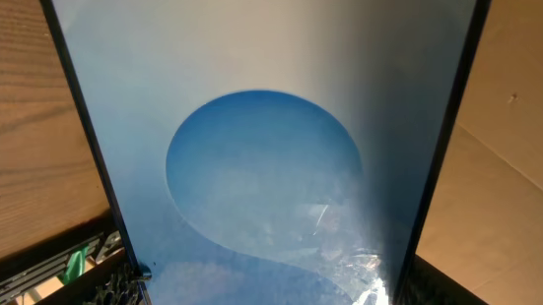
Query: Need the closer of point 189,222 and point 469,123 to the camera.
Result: point 189,222
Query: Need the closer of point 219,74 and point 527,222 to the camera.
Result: point 219,74
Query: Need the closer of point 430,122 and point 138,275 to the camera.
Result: point 430,122
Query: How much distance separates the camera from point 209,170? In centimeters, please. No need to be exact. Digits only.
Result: 7
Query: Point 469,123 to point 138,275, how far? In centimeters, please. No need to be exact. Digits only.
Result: 88
